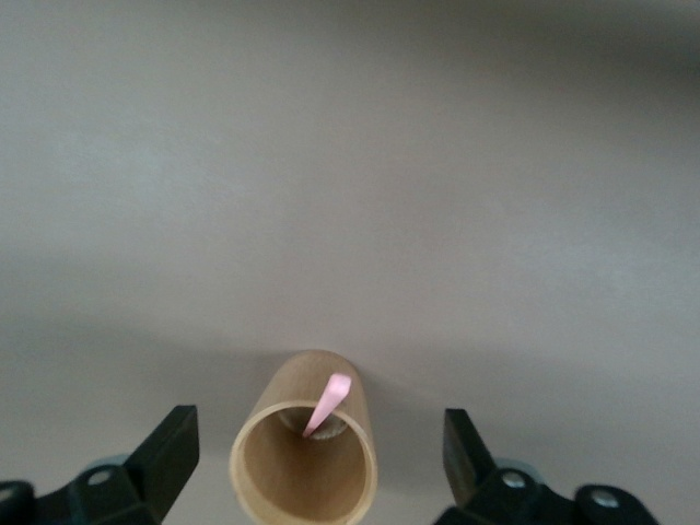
[request] With a tolerance of 5 cm, is the gripper pointed at the chopstick near (328, 403)? Answer in JSON.
[reply] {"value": true}
[request] gripper has to go right for the tan cup near (287, 471)? Answer in JSON.
[reply] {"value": false}
[request] In the direction the fingers point, how far is the chopstick near (328, 403) ahead of the jaws? Report lengths in centimetres. Answer in JSON.
[reply] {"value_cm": 6.1}
[request] How far must the end effector move forward until its tips are level with the tan cup near (287, 471)? Report lengths in centimetres. Answer in JSON.
[reply] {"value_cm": 11.3}
[request] What vertical correction in the tool frame aligns the tool tip with the tan cup near (287, 471)? Report lengths in centimetres. Answer in JSON. Count down as positive.
[reply] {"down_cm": 9.5}
